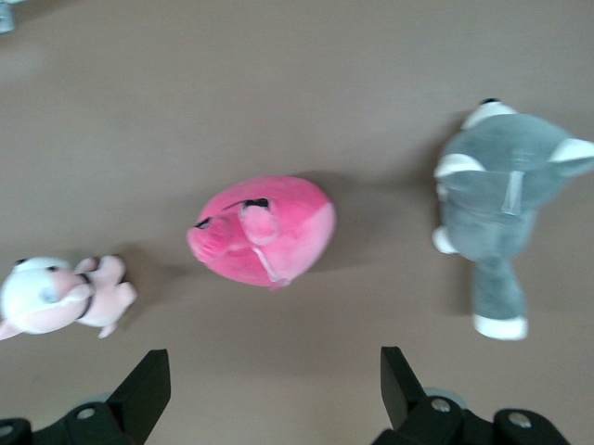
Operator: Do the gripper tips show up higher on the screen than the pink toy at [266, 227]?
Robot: No.
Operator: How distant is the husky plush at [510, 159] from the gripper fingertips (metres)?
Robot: That's about 0.291 metres.
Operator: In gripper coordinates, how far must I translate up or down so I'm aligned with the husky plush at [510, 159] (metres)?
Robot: It's 0.099 metres up.
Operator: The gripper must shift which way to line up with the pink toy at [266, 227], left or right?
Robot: Looks like left.
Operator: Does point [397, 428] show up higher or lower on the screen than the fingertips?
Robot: Point [397, 428] is lower in the image.
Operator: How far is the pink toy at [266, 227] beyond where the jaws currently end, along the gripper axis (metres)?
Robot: 0.210 metres along the approach axis.
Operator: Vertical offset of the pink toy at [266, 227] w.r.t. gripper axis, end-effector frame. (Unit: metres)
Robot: 0.032 metres up in the tool frame.
